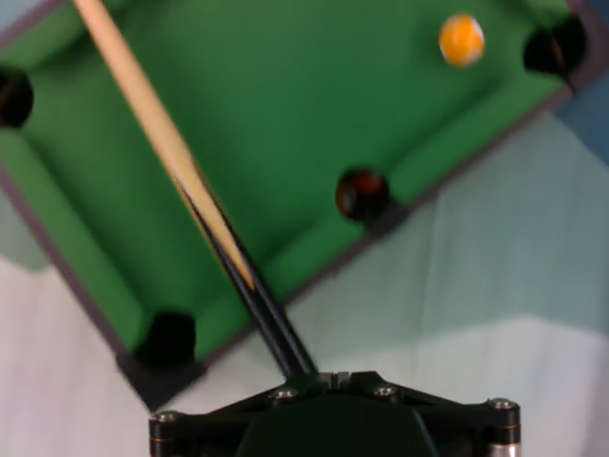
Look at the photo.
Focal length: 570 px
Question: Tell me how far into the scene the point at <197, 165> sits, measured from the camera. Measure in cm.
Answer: Approx. 33.8 cm.

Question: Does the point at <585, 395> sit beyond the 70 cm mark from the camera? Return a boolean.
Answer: False

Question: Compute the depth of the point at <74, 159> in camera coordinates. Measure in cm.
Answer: Approx. 36.6 cm.

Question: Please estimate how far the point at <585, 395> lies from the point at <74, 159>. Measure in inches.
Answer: Approx. 14.9 in.

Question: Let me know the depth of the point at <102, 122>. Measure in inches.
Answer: Approx. 14.4 in.

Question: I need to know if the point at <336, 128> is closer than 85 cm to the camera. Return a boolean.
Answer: True

